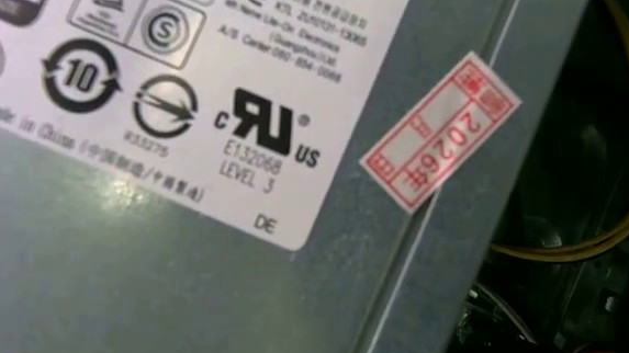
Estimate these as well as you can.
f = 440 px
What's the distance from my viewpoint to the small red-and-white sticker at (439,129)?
Depth: 4.1 centimeters.
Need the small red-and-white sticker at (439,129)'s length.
I'd say 1.5 centimeters.
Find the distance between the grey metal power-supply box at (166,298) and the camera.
3.9 centimeters from the camera.
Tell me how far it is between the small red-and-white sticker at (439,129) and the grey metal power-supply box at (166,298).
roughly 3.0 centimeters
